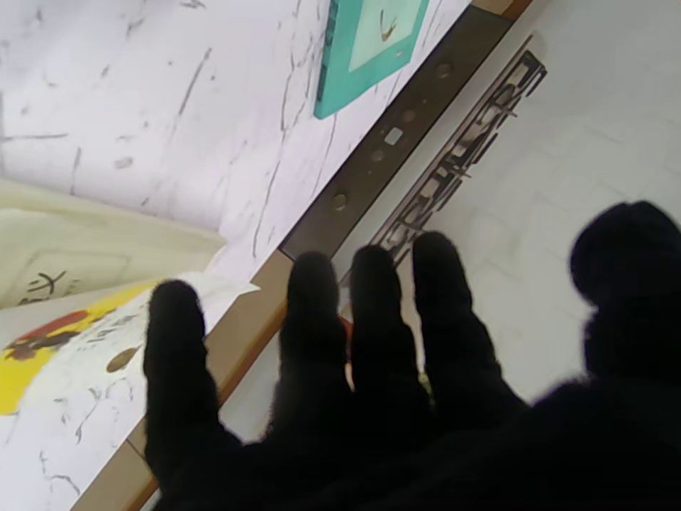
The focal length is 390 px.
Input: How far is the spot at pixel (272, 69) from me, looking through this camera in inches? Reply in plain English.
Output: Relative to the camera, the spot at pixel (272, 69) sits at a depth of 10.5 inches.
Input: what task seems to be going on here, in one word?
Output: reaching
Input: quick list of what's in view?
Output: black gripper fingers, marbled surface, teal item, cream and yellow packaging, dark control strip
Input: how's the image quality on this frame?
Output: It's bright but a bit soft, with the gripper showing as a near-black silhouette.
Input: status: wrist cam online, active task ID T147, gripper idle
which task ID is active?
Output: T147
